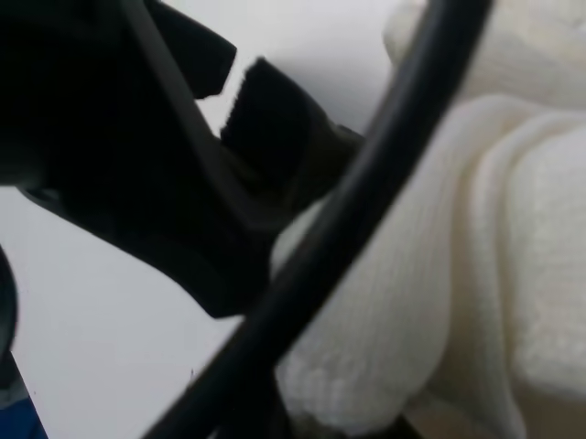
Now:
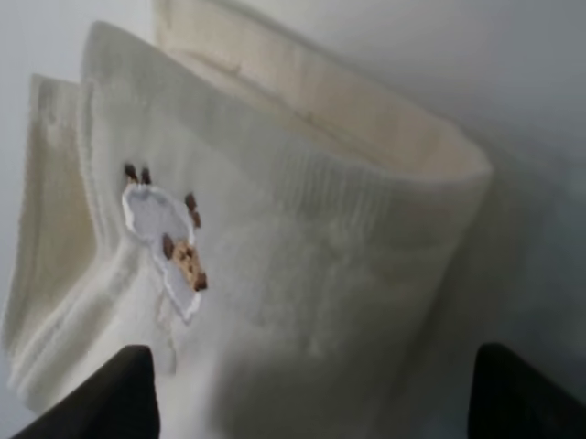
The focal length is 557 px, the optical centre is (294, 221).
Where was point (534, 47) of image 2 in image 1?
out of view
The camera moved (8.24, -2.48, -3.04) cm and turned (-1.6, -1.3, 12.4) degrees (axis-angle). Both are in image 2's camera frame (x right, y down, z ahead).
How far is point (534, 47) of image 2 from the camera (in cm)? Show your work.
In image 1: out of view, so can't triangulate
Estimated depth: about 11.0 cm
